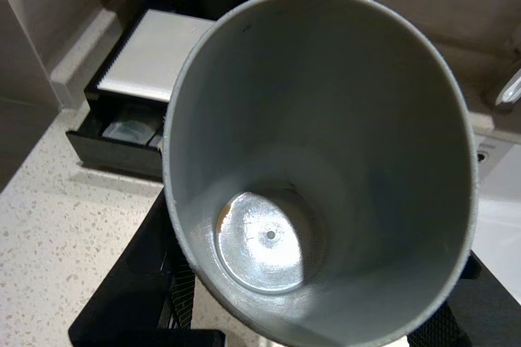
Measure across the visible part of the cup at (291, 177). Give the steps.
True span ≈ 5.8 cm
Endpoints: (163, 177), (475, 177)
Apparent span = 475 − 163 = 312 px
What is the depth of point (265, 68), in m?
0.085
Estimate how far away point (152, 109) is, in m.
0.337
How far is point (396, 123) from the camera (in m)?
0.082
